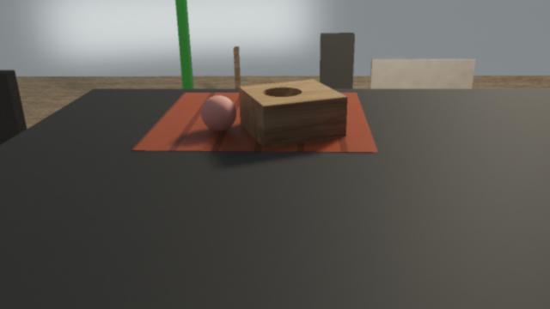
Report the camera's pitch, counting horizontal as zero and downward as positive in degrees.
21
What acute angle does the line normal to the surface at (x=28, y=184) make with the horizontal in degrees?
90
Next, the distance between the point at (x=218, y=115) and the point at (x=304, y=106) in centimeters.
10
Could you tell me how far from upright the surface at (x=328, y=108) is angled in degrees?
0
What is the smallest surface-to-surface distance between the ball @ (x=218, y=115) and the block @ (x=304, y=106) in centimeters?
1
